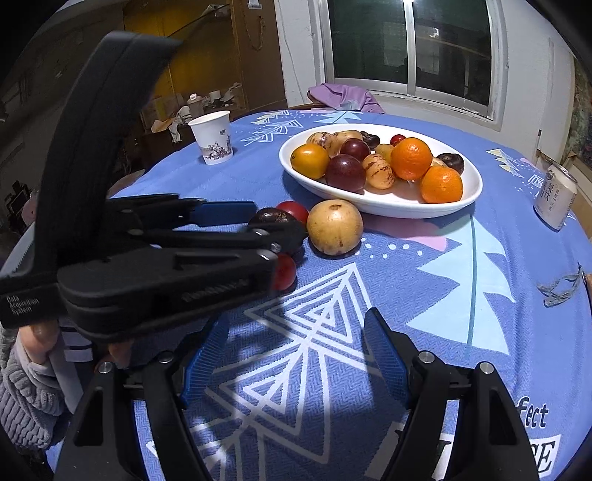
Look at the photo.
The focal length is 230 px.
The spot at <342, 262> sits deeper in the scene than the spot at <257, 288>, by 8.5 cm.
Along the camera's viewing axis, the spot at <236, 255> is 8.5 cm out.
Looking through the camera, the spot at <360, 90> is about 87.5 cm away.
The z-distance from the camera to the spot at <373, 174> is 20.7 cm.
In the comparison between the spot at <407, 172> and the spot at <191, 102>, the closer to the camera is the spot at <407, 172>.
Measured point to point, the spot at <257, 288> and the spot at <342, 262> are 9.9 cm apart.
